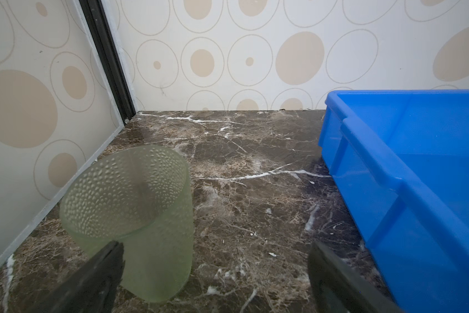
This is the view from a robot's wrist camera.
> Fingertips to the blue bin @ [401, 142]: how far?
346 mm
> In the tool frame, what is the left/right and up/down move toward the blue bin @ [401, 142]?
286 mm right, 33 mm down
